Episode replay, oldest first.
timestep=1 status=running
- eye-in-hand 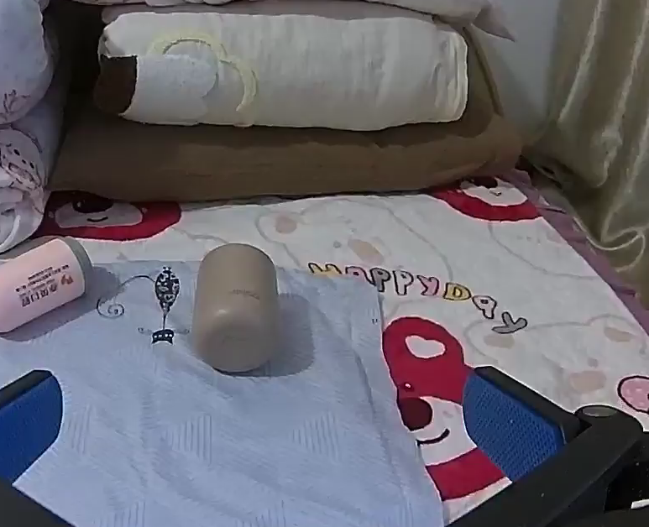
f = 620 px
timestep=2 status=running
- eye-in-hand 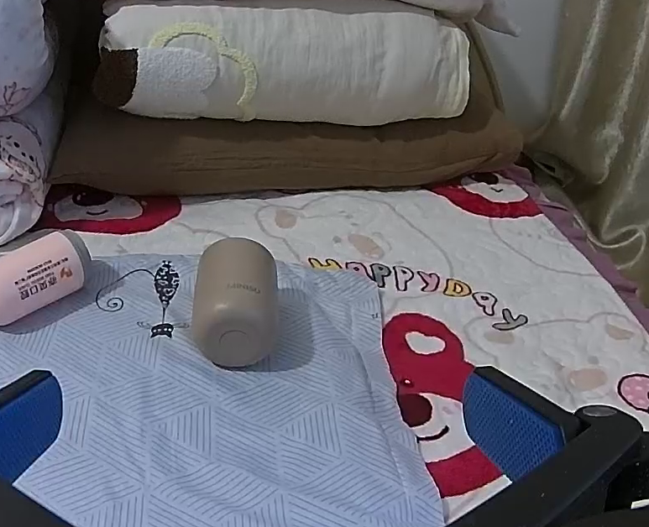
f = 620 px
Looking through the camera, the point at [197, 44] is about 689 mm away.
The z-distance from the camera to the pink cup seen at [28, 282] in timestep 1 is 529 mm.
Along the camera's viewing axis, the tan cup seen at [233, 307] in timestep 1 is 514 mm out.
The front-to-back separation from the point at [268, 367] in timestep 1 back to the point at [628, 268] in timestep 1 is 596 mm.
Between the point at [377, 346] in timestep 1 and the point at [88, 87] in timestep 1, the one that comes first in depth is the point at [377, 346] in timestep 1.
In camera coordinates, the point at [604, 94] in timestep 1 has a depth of 1196 mm.
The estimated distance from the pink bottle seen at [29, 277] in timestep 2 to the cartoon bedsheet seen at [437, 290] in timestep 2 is 441 mm.
